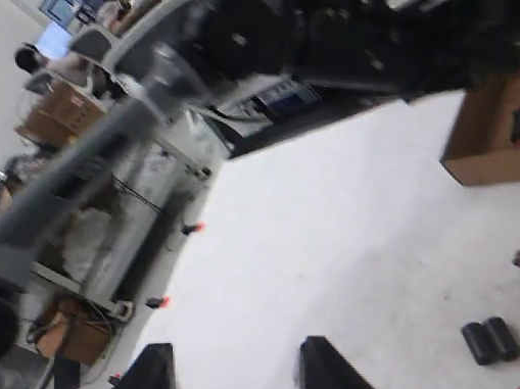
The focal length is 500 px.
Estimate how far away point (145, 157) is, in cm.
336.3
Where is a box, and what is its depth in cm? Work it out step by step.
Position in the image: (63, 112)
Edge pixels: (41, 143), (82, 94)
Size in pixels = √((82 − 41)² + (143 − 94)²) = 64 px
True size ≈ 35.8 cm
Depth = focal length × true size / size in pixels = 500 × 35.8 / 64 = 279.7 cm
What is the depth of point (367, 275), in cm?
58.1
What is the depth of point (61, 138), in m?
2.811
